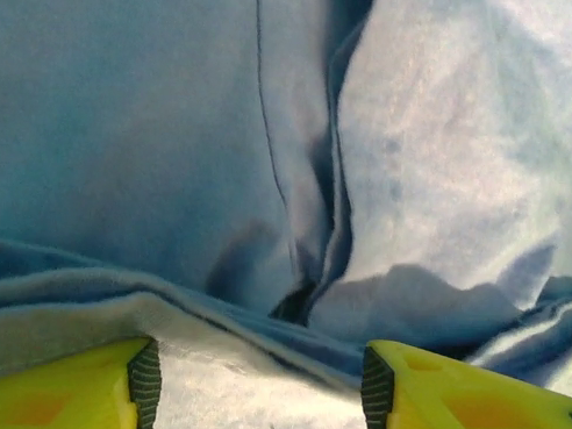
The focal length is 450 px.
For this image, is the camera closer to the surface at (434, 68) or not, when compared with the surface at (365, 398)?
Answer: No.
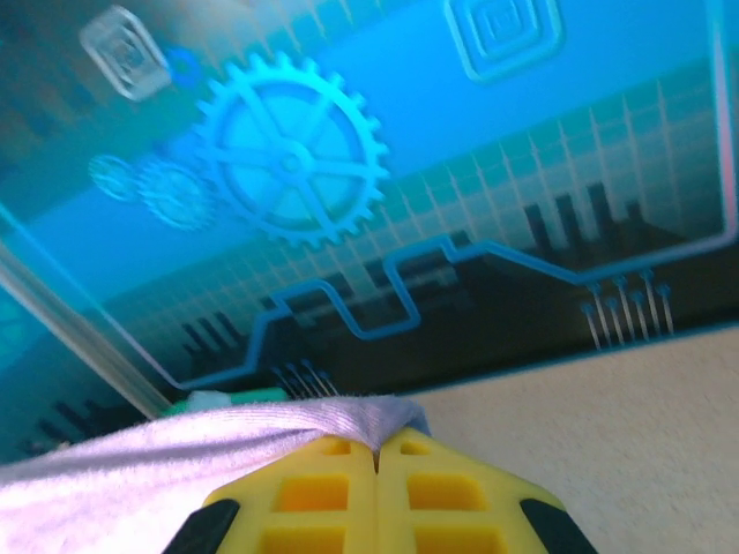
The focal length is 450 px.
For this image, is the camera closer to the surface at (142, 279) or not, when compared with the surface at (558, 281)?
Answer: No.
